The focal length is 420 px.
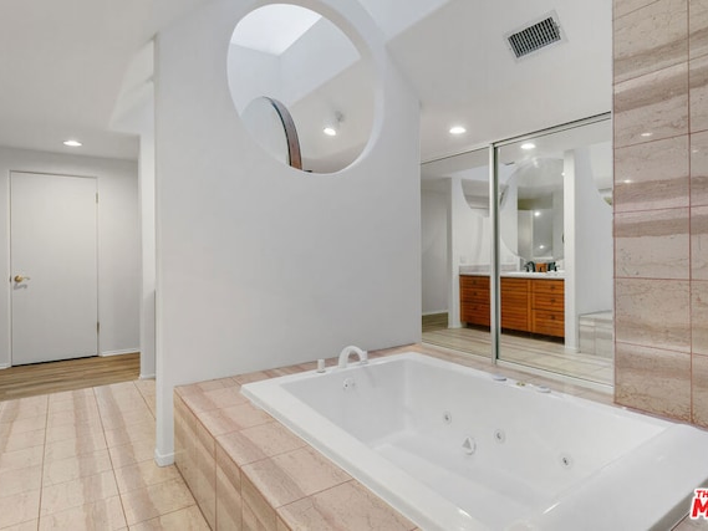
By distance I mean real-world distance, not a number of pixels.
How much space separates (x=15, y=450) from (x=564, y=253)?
4.22 m

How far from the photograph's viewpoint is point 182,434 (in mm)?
1936

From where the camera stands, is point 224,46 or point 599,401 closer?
point 599,401

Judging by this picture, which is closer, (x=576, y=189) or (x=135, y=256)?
(x=576, y=189)

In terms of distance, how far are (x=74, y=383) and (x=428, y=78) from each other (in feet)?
12.1

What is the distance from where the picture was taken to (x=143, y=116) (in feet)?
11.7

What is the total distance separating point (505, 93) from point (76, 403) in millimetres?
3712

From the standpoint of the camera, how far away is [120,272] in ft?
14.9

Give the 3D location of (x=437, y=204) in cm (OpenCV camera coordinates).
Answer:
(94, -69, 476)

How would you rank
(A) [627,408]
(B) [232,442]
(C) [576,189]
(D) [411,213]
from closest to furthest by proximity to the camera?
(B) [232,442] < (A) [627,408] < (D) [411,213] < (C) [576,189]

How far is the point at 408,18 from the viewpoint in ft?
8.74

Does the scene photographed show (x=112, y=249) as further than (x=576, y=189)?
Yes

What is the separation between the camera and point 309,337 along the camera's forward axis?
98.9 inches

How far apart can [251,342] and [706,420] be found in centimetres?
202

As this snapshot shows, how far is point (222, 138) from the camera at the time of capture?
85.8 inches

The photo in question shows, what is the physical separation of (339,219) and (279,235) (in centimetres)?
42

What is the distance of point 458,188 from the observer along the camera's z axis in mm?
4481

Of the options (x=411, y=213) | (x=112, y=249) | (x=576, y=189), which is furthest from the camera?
(x=112, y=249)

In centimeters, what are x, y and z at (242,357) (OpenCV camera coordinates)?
(-61, 50, 227)

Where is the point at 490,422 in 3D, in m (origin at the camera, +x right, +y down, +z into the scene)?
(0.64, 0.73, 1.97)

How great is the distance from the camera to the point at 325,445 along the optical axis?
53.7 inches

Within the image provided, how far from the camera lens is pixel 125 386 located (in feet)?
11.2

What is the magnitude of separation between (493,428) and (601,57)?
2.10 metres
